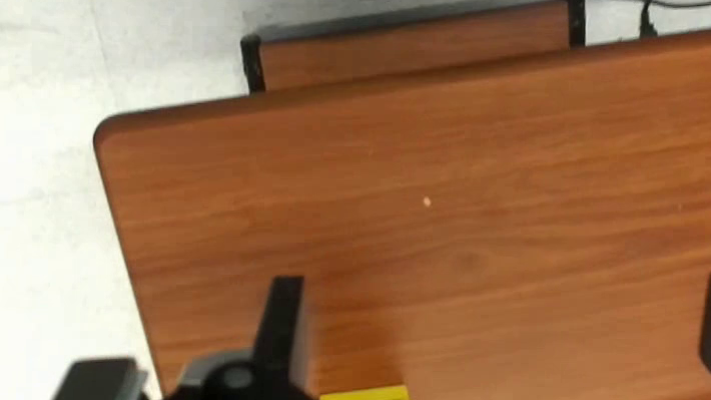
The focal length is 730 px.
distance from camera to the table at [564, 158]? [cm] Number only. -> 45.9
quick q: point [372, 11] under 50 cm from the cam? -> no
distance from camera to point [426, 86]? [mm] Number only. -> 440
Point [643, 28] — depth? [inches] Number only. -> 46.4
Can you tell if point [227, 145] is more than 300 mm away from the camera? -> yes
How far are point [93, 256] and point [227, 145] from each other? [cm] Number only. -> 90.8
